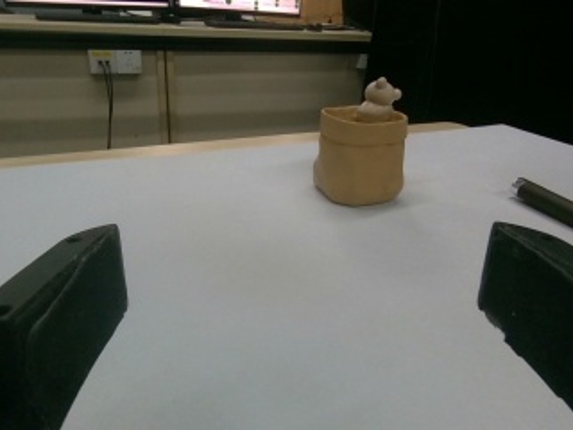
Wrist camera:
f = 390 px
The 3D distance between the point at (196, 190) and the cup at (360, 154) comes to 15.3 centimeters.
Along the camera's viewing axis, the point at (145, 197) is 33.9 centimeters out.
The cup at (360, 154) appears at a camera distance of 33.4 centimeters.
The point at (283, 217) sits 33.0 centimeters from the camera.
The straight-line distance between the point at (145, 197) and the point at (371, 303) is 21.3 centimeters.
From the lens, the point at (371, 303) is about 24.4 centimeters away.
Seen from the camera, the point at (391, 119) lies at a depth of 36.7 centimeters.
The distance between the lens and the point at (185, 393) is 17.7 centimeters.
